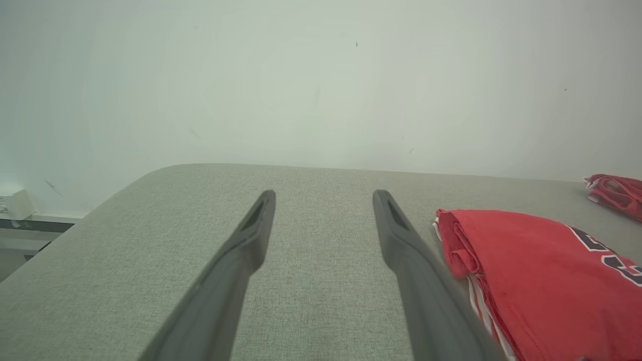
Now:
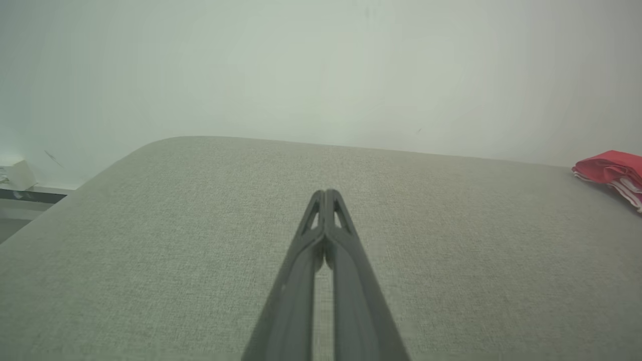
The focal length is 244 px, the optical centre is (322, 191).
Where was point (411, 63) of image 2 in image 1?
[399, 88]
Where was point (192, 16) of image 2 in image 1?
[191, 51]
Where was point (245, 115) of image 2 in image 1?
[242, 141]
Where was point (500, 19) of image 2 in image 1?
[481, 45]
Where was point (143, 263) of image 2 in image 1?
[148, 295]
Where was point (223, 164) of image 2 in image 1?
[223, 192]
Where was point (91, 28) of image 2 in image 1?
[94, 64]
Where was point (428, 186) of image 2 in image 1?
[420, 207]
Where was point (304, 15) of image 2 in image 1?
[296, 48]
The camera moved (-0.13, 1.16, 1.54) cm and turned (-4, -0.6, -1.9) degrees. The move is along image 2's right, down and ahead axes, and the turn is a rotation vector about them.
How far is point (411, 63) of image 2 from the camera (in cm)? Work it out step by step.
Match in image 1: (399, 88)
Lens distortion: small
With the camera's turn undone = (399, 88) rotated by (4, 0.6, 1.9) degrees = (408, 70)
Disparity in y = 70 - 63 = 7 px, too small to triangulate
Depth by eye: about 57.0 cm
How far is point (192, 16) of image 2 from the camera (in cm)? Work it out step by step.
Match in image 1: (191, 51)
Lens distortion: small
With the camera's turn undone = (191, 51) rotated by (4, 0.6, 1.9) degrees = (194, 24)
Disparity in y = 24 - 16 = 8 px, too small to triangulate
Depth by eye: about 51.7 cm
